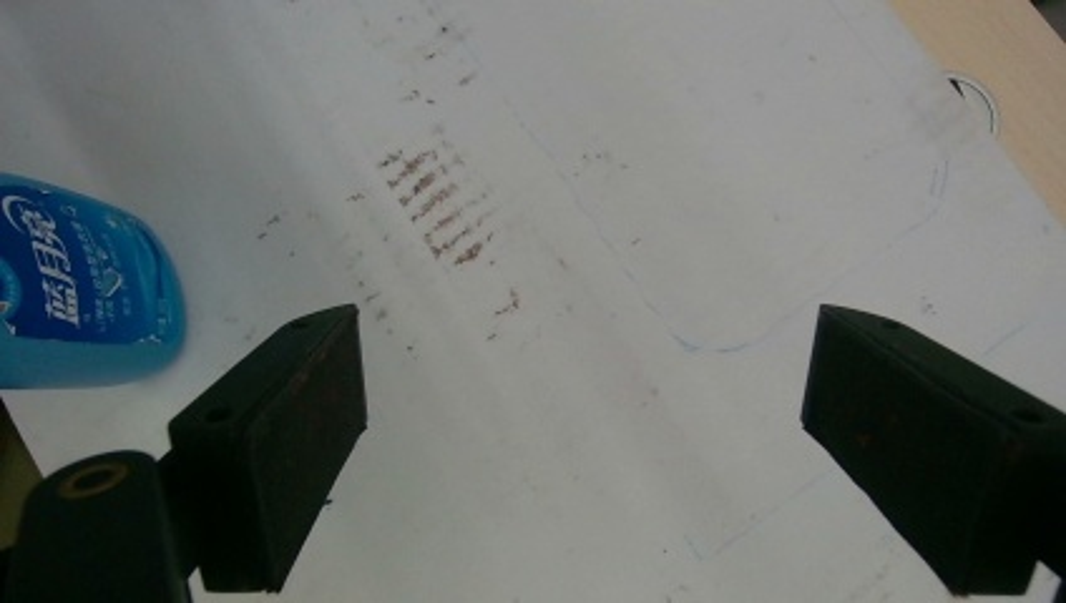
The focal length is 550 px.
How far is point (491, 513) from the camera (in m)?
0.268
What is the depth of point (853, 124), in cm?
28.9
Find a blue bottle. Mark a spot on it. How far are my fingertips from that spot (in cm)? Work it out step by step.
Where the fingertips would meet: pixel (575, 332), depth: about 11.2 cm
Blue bottle: pixel (91, 292), depth: about 21.6 cm
Ahead = object depth - fingertip depth = 21.6 - 11.2 = 10.4 cm
Right of the fingertips: about -18.4 cm
Down from the fingertips: about -1.0 cm
Straight-line distance = sqrt(ahead^2 + right^2 + down^2) = sqrt(10.4^2 + (-18.4)^2 + (-1.0)^2) = 21.2 cm
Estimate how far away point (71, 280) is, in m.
0.207
